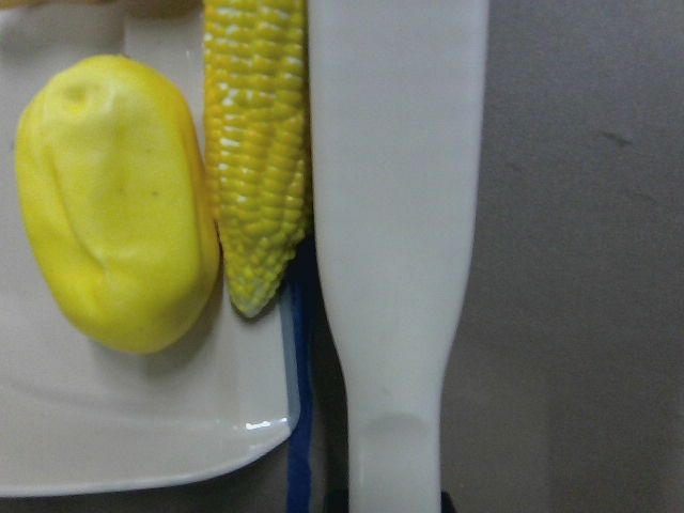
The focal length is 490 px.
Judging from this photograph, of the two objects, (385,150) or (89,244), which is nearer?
(385,150)

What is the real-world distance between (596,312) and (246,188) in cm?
12.2

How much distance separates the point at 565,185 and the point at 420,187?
0.079 meters

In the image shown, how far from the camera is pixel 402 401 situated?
0.119 meters

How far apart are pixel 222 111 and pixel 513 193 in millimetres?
100

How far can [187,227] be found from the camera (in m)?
0.139

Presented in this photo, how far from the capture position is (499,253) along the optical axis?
17.2 centimetres

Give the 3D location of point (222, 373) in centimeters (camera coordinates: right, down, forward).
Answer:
(-4.7, 4.6, 19.2)

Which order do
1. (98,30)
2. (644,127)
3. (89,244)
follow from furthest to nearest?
(98,30), (644,127), (89,244)

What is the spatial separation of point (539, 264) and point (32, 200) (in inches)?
6.25

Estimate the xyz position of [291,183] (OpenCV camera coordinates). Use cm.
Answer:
(-1.5, -2.0, 13.9)

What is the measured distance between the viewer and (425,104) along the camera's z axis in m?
0.110

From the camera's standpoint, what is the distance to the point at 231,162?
0.453ft

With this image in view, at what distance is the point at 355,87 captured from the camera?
0.363ft

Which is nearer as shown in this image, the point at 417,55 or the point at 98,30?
the point at 417,55

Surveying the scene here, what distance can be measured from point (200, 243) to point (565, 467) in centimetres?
14.3

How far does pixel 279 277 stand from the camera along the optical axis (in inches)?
6.41

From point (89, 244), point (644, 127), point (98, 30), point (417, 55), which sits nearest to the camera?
point (417, 55)

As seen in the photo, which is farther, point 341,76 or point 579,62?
point 579,62

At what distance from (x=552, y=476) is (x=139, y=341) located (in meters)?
0.145

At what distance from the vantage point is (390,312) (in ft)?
0.383

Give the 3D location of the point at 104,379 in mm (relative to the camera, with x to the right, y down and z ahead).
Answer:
(-98, 51, 203)

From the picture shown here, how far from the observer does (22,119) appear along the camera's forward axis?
0.140m
